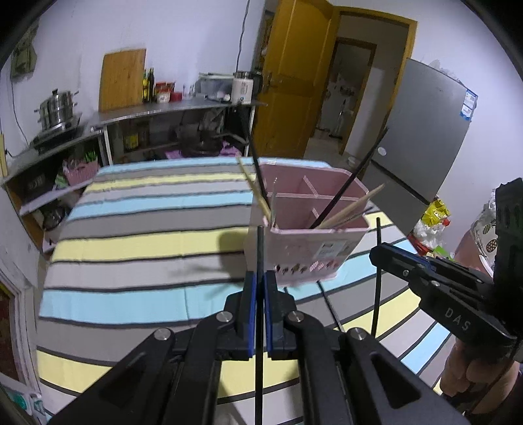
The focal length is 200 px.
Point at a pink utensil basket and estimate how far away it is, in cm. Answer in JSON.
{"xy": [300, 254], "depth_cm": 23.7}
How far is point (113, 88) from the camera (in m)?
0.84
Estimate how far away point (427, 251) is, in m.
1.01
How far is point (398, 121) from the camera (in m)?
0.85
